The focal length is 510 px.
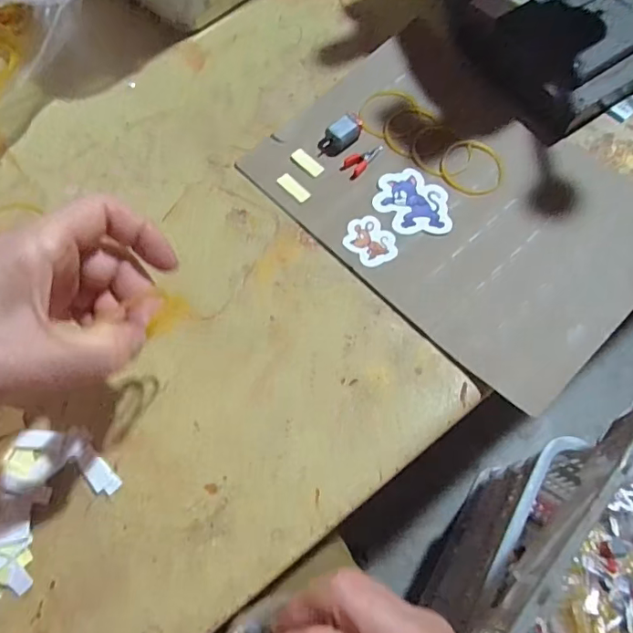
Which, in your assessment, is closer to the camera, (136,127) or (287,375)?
(287,375)

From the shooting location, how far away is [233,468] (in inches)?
12.39

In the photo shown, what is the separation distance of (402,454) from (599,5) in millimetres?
391

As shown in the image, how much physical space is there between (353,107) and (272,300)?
0.181 m

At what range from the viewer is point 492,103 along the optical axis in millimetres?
408

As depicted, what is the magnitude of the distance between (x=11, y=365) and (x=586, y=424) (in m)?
1.043

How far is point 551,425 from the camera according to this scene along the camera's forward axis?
102.5cm

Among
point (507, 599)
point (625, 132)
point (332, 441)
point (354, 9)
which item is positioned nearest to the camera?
point (332, 441)

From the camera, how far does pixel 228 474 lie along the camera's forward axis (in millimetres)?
313

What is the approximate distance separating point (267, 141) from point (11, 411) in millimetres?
267

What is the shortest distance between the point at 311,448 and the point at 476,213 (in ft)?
0.686

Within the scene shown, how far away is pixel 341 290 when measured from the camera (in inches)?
14.25

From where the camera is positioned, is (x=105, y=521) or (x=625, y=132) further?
(x=625, y=132)

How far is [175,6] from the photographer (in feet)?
1.453

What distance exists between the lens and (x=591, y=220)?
37.6 cm

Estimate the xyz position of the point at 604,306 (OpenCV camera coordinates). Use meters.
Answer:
(0.191, -0.007, 0.342)

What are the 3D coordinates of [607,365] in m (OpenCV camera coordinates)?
(0.595, 0.100, 1.052)

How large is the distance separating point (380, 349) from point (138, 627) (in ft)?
0.701

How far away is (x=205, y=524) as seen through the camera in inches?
11.90

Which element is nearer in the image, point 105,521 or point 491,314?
point 105,521

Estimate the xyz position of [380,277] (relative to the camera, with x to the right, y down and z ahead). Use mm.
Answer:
(46, -27, 364)

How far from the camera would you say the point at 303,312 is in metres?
0.357

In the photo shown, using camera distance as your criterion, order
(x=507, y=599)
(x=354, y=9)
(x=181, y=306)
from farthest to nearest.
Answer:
1. (x=507, y=599)
2. (x=354, y=9)
3. (x=181, y=306)
